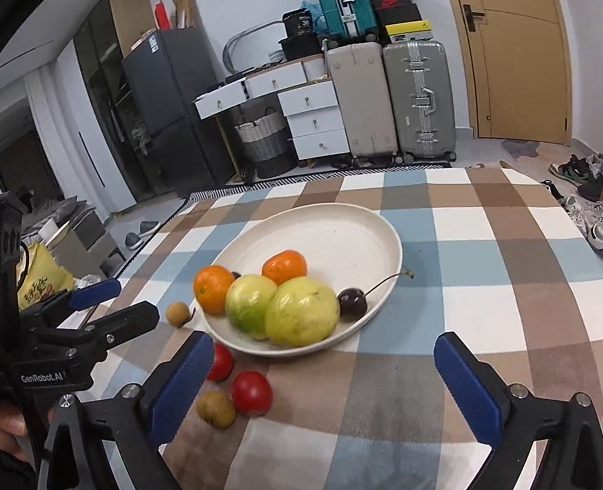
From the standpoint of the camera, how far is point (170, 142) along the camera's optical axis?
243.4 cm

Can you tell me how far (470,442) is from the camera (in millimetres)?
108

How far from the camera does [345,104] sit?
1837mm

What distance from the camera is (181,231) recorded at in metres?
0.504

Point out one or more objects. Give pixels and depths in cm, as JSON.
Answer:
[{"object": "long stem", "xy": [352, 304], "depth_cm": 20.9}]

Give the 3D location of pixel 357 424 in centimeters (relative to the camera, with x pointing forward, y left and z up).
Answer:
(14.9, -3.6, -12.2)

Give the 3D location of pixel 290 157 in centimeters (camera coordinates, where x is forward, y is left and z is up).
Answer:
(239.6, 11.0, 81.1)

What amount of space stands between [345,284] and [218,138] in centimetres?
266.9

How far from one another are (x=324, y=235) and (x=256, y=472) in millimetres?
266

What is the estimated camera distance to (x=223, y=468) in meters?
0.142

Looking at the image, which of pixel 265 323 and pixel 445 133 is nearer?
pixel 265 323

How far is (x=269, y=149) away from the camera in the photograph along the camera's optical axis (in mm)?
2252

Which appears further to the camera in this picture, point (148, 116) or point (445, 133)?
point (148, 116)

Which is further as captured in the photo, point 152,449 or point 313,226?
point 313,226

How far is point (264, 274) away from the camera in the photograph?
0.259 m

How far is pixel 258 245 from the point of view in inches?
13.50

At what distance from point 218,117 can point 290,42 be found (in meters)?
1.027

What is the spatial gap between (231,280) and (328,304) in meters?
0.108
